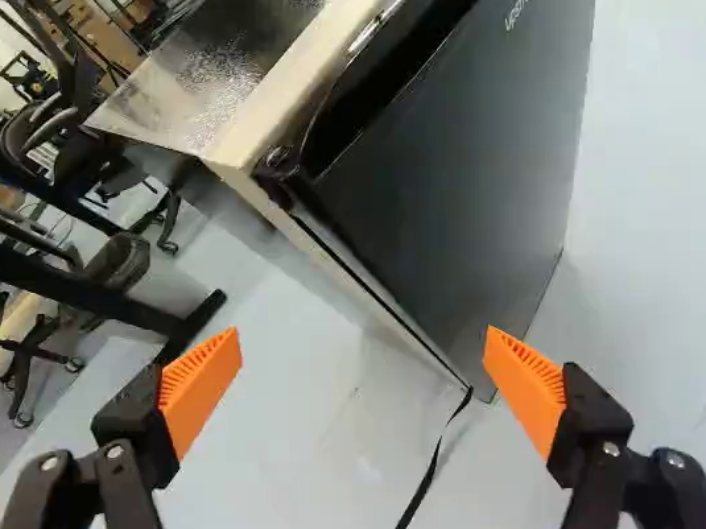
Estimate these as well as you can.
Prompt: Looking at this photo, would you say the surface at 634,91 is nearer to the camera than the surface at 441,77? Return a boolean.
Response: False

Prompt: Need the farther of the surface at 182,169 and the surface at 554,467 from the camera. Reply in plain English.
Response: The surface at 182,169 is further away.

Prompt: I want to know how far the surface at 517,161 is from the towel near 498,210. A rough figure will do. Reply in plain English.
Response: No towel in view, so I can't say.

